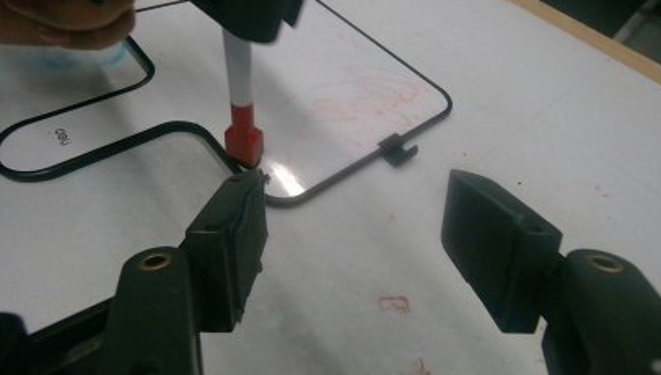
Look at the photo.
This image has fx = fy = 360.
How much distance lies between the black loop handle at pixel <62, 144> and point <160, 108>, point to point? 5.2 centimetres
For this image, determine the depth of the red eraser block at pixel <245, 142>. 17.3 centimetres
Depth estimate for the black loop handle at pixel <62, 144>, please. 17.9 centimetres
